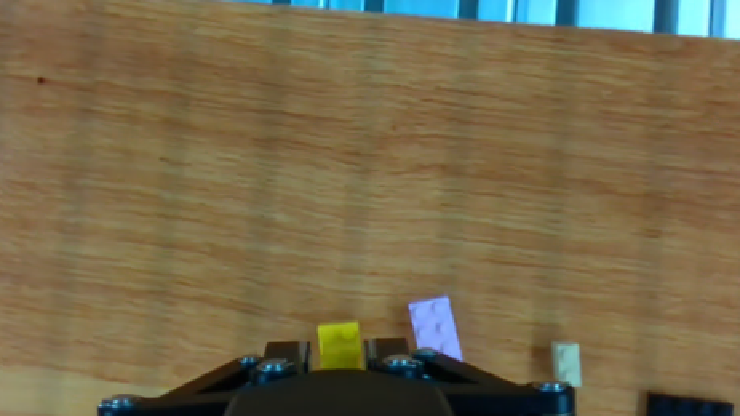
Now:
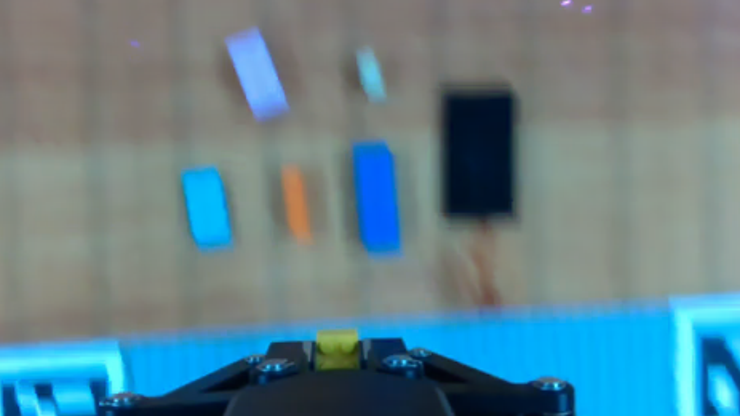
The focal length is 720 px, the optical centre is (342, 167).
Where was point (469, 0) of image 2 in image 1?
[690, 297]
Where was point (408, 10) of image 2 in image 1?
[618, 297]
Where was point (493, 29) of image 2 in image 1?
[714, 335]
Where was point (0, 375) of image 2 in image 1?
out of view
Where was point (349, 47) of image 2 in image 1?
[545, 328]
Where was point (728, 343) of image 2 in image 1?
out of view
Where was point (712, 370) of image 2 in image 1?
out of view
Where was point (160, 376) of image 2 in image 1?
out of view
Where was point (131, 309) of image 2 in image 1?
out of view
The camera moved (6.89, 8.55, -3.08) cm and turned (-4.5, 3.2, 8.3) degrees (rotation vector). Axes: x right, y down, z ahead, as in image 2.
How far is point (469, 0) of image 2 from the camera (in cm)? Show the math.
Same point in image 1: (690, 297)
Lens distortion: small
With the camera's turn undone = (690, 297) rotated by (4.5, -3.2, -8.3) degrees = (650, 190)
Parallax in y = 190 - 0 = 190 px
Pixels from centre = 190 - 167 = 23 px
Depth = (focal length * move down - pixels from centre * move ahead) / parallax = (720 * 8.55 - 23 * (-3.08)) / 190 = (6156 - (-70.84)) / 190 = 6226.84 / 190 = 32.8 cm
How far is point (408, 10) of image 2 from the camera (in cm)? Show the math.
Same point in image 1: (618, 297)
Lens distortion: small
With the camera's turn undone = (618, 297) rotated by (4.5, -3.2, -8.3) degrees = (582, 201)
Parallax in y = 201 - 10 = 191 px
Pixels from centre = 201 - 167 = 34 px
Depth = (focal length * move down - pixels from centre * move ahead) / parallax = (720 * 8.55 - 34 * (-3.08)) / 191 = (6156 - (-104.72)) / 191 = 6260.72 / 191 = 32.8 cm
